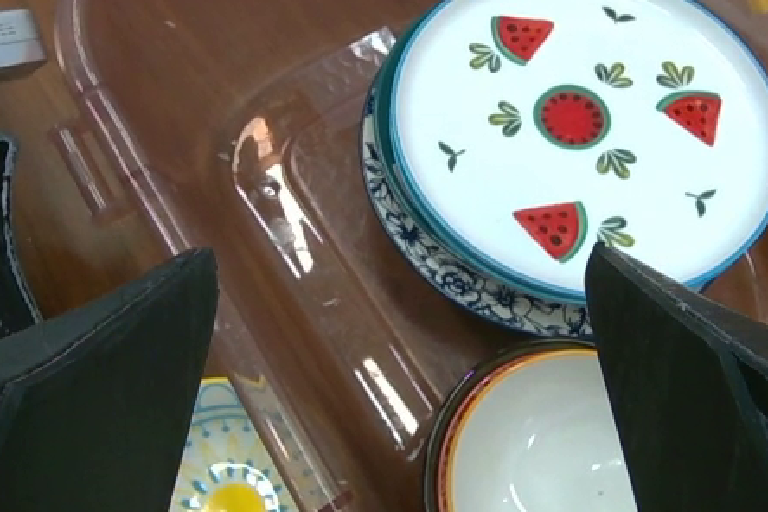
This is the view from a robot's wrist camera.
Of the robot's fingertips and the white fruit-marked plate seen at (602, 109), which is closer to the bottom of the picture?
the robot's fingertips
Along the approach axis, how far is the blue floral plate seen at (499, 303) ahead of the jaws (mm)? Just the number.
90
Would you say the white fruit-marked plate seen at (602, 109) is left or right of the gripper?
right
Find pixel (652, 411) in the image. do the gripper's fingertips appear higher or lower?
higher
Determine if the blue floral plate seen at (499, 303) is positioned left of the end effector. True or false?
false
